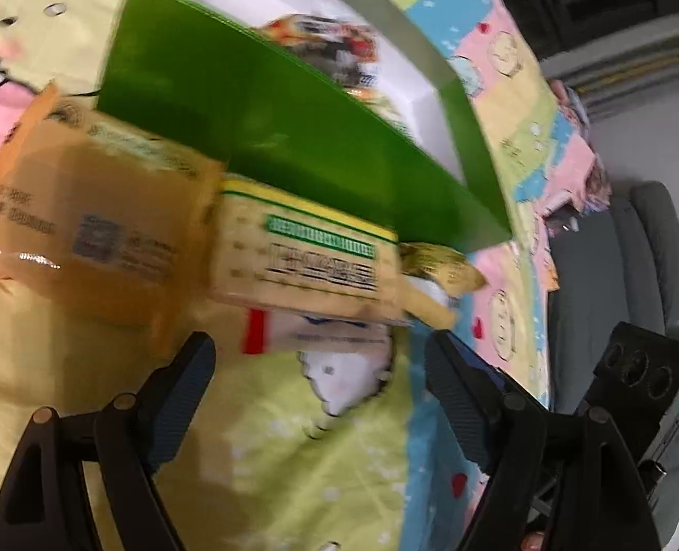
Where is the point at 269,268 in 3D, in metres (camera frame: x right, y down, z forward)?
(-0.027, -0.003, 0.124)

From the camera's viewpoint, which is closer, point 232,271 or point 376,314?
point 232,271

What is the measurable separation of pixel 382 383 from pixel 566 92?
101.2 cm

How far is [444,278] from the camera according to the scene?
0.602 feet

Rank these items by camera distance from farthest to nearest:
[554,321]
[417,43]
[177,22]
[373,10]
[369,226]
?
[554,321]
[417,43]
[373,10]
[369,226]
[177,22]

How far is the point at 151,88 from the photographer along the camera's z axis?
0.083 meters

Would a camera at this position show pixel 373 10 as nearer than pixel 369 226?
No

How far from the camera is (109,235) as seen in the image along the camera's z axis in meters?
0.077

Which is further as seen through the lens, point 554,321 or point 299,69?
point 554,321

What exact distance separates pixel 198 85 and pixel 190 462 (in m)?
0.139

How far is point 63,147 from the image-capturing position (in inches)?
2.61

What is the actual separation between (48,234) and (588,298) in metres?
1.091

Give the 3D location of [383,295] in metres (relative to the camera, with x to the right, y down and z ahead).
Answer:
(0.022, 0.010, 0.159)

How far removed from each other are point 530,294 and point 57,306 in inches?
26.28

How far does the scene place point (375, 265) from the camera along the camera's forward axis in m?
0.161

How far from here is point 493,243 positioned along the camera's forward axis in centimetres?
22.4

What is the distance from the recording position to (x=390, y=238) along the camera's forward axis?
17.7 cm

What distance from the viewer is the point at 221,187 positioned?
0.119 metres

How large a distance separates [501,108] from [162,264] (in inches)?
26.39

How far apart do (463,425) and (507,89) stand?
66.7cm

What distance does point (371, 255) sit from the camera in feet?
0.529

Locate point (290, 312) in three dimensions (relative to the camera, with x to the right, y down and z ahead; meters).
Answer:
(-0.020, 0.016, 0.132)

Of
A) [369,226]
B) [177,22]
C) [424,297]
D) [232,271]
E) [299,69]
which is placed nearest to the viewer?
[177,22]
